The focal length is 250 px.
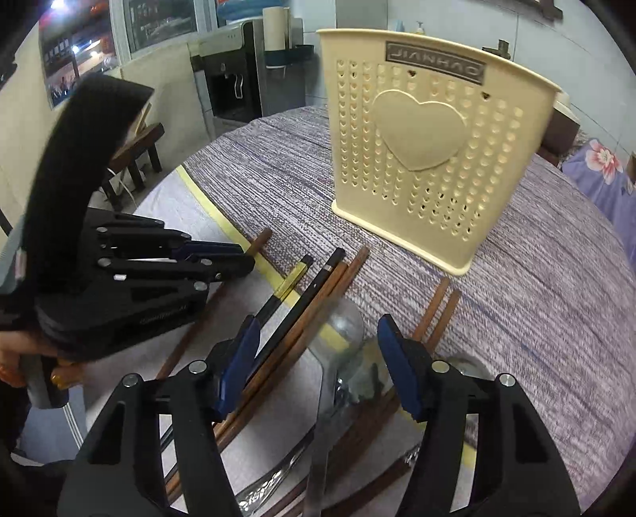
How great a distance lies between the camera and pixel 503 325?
0.456ft

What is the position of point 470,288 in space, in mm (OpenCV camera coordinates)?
(117, 25, 162)

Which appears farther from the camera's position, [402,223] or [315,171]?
[315,171]

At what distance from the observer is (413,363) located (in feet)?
0.258

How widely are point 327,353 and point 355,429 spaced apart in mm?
50

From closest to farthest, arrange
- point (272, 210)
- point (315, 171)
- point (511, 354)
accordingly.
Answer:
point (511, 354), point (272, 210), point (315, 171)

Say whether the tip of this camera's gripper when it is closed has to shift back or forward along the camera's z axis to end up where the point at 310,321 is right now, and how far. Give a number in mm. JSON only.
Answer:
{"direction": "forward", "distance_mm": 21}

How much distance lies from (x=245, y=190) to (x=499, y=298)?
0.263m

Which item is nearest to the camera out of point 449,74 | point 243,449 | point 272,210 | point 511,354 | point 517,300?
point 449,74

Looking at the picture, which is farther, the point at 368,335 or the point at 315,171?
the point at 315,171

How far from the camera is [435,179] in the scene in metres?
0.133

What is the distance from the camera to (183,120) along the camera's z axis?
2.645 feet

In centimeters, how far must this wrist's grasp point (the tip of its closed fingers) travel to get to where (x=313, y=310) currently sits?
2.6

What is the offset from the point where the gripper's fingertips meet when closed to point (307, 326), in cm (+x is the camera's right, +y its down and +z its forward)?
(-0.8, 0.7, 1.9)

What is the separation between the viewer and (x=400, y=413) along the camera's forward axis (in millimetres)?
114

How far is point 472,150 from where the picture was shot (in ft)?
0.337

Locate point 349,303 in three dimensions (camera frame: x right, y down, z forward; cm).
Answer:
(2.1, 3.2, 16.2)

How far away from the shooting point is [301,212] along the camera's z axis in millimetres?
221

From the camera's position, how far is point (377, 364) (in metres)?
0.129

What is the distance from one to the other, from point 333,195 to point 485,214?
145mm

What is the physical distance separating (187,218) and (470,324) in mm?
271

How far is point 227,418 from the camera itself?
0.112 m

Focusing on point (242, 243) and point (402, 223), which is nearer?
point (402, 223)

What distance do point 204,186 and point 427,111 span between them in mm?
250

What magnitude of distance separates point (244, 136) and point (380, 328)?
0.355 m

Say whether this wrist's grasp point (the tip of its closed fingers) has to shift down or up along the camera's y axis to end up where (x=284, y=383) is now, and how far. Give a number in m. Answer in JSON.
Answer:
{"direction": "down", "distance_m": 0.038}

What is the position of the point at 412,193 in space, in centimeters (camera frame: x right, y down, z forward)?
(6.3, -4.2, 15.3)
